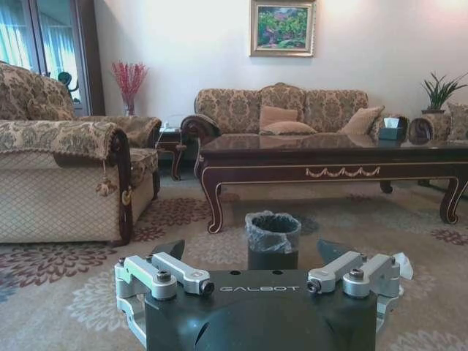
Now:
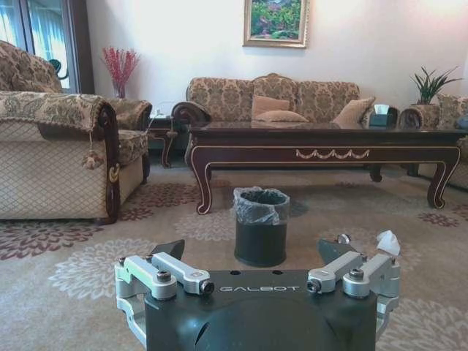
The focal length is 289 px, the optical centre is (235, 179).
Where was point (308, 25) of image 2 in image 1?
[314, 33]
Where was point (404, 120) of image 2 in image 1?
[414, 129]
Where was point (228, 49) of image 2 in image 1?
[235, 59]
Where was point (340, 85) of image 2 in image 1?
[348, 93]
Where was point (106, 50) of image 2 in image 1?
[115, 64]
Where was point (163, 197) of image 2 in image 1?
[174, 214]
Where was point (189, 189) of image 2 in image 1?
[200, 205]
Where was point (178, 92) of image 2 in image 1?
[186, 103]
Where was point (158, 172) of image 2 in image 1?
[168, 186]
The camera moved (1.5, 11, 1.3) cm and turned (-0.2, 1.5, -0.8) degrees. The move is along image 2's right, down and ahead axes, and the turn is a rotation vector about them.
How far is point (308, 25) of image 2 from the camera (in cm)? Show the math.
In image 1: (314, 33)
Lens distortion: small
Without the rotation = (314, 33) rotated by (0.2, -1.5, 0.8) degrees = (308, 34)
Disparity in y = 34 − 25 = 9 px, too small to triangulate
Depth ≈ 355.6 cm
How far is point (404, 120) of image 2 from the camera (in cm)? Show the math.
In image 1: (414, 129)
Lens distortion: small
Without the rotation = (414, 129) rotated by (0.2, -1.5, 0.8) degrees = (404, 131)
Disparity in y = 131 − 120 = 11 px
Pixels from centre = 131 − 179 = -48 px
Depth = (focal length × move down − pixels from centre × move ahead) / disparity = (289 × 11 − (-48) × 1.3) / 11 = (3179 − (-62.4)) / 11 = 3241.4 / 11 = 294.7 cm
